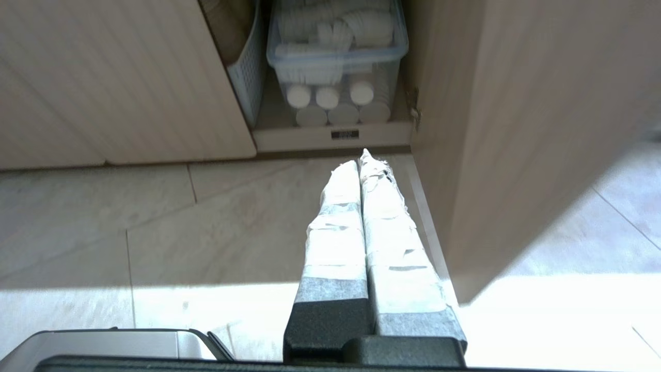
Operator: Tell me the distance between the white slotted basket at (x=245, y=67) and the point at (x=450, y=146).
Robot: Around 508 millimeters, point to point.
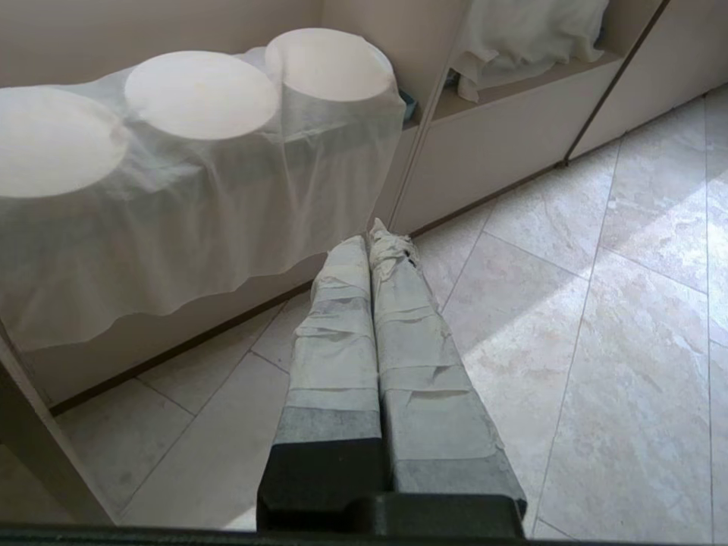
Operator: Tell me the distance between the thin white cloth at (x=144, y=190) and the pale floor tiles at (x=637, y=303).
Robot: Around 1374 millimeters, point to point.
